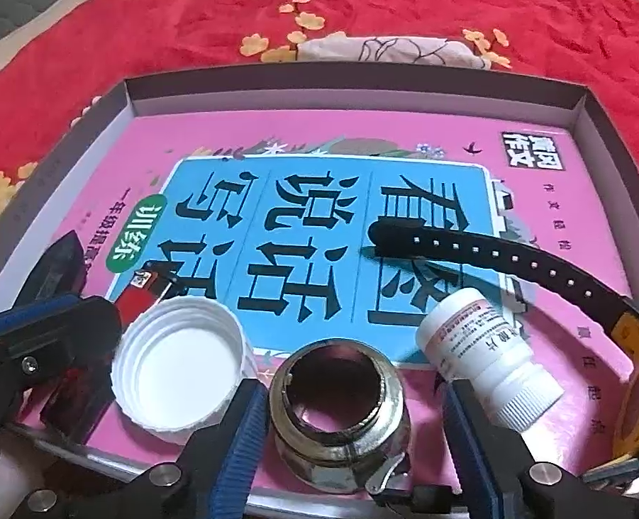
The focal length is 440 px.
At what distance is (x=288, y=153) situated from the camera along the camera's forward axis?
228 mm

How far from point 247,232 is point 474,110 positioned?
0.15 m

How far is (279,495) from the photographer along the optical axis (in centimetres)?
11.8

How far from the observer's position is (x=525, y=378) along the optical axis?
11.1 centimetres

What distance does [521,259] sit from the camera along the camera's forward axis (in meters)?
0.15

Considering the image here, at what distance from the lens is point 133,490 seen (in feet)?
0.23

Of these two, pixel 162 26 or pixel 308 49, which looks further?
pixel 162 26

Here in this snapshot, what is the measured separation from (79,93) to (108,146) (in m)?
0.12

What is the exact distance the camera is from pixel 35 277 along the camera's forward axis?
0.535 ft

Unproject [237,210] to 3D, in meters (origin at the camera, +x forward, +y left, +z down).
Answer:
(0.203, 0.038, -0.023)

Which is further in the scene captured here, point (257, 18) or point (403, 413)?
point (257, 18)

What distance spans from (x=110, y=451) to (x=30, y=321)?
5.7cm

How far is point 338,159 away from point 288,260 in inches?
2.73

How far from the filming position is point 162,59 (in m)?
0.31

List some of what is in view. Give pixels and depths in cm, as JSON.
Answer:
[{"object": "pink book", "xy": [296, 145], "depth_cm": 23.2}, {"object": "white pill bottle", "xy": [484, 358], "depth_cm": 11.6}, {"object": "white cap", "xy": [179, 369], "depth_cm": 14.7}, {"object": "tray", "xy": [601, 135], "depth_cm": 19.1}, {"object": "metal fitting", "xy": [342, 415], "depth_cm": 11.1}]

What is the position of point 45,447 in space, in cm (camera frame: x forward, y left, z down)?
(10.6, 8.5, 5.5)

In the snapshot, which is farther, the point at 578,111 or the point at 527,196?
the point at 578,111

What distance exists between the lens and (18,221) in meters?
0.19
